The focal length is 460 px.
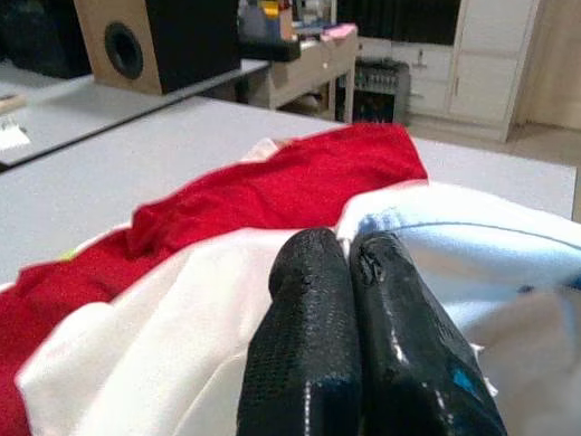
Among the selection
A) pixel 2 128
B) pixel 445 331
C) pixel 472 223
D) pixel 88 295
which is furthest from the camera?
pixel 2 128

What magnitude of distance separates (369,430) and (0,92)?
1.15 meters

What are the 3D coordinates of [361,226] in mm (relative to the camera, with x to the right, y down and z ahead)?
(14, 2, 92)

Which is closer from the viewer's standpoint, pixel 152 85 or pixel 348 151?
pixel 348 151

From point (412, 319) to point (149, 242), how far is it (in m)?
0.26

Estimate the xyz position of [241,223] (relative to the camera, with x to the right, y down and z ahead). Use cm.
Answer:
(-3.1, 0.4, 29.5)

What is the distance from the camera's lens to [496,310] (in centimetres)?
11.7

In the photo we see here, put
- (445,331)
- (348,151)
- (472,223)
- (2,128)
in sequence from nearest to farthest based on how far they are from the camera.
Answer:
(445,331) → (472,223) → (348,151) → (2,128)

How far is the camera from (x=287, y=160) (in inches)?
15.13

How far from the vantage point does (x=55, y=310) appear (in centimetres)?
28.1

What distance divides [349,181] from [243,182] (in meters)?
0.08

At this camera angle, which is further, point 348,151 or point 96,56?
point 96,56

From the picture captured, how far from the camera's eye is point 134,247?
11.90 inches

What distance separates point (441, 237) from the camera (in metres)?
0.10

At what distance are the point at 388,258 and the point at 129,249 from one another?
26.2cm

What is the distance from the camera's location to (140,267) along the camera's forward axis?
284 mm

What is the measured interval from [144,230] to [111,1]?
75.5 centimetres

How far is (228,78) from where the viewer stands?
40.43 inches

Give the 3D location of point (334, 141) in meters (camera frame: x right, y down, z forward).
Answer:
(0.041, -0.071, 0.421)

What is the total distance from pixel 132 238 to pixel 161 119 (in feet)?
1.87

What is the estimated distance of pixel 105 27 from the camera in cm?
91.7

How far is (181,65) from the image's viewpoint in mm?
930
